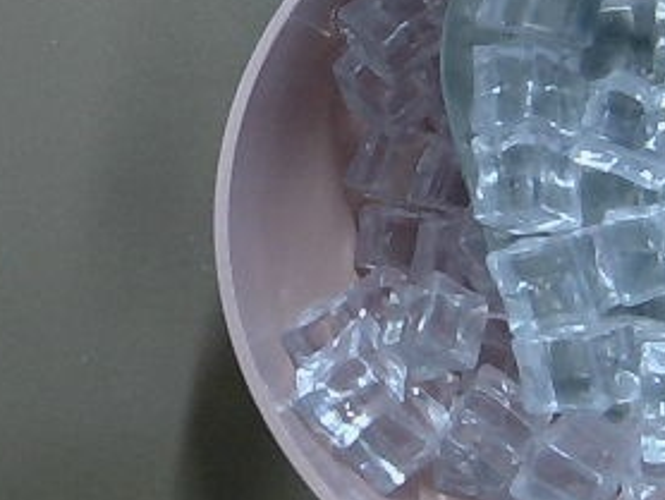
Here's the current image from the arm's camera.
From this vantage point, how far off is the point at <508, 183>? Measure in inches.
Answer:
11.2 in
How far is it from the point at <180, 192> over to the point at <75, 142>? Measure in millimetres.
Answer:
40 mm
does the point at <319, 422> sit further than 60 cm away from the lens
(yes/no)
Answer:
no
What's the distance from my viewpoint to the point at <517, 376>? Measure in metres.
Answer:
0.310 m
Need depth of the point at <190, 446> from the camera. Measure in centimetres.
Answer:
35.6 cm
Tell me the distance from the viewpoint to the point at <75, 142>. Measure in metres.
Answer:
0.367 m
